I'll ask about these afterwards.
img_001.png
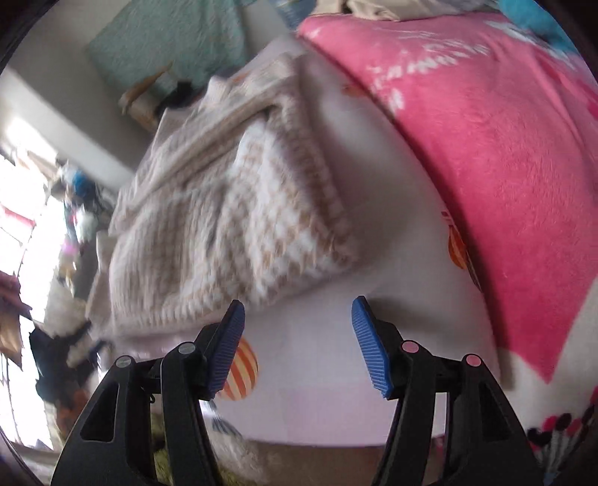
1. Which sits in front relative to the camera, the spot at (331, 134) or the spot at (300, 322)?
the spot at (300, 322)
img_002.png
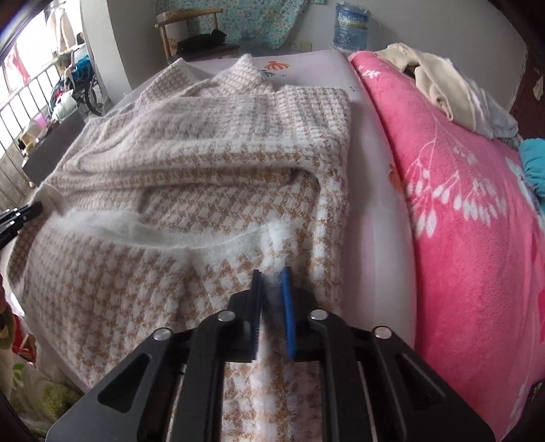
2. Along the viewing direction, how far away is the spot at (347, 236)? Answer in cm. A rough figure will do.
~15 centimeters
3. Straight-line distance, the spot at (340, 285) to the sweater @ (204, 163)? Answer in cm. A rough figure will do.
~14 centimeters
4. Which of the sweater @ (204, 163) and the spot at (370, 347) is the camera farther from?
the sweater @ (204, 163)
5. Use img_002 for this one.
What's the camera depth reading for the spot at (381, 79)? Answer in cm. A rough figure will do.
~30 centimeters
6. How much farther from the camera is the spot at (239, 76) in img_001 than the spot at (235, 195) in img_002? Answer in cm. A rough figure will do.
31 centimeters
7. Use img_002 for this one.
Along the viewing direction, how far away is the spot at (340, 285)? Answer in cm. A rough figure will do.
~13 centimeters
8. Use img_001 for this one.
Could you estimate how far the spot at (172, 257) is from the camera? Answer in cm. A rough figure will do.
~20 centimeters
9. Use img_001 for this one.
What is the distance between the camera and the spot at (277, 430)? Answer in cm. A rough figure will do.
~11 centimeters
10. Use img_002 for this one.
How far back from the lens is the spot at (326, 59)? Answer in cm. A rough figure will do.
~40 centimeters
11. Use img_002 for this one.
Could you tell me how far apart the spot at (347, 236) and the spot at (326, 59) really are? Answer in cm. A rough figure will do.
~49 centimeters
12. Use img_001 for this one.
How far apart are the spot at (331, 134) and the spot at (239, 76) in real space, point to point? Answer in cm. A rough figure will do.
~51 centimeters
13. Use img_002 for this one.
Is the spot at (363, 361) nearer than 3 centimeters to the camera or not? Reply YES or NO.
NO
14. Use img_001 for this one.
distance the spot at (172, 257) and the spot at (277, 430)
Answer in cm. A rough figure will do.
~17 centimeters
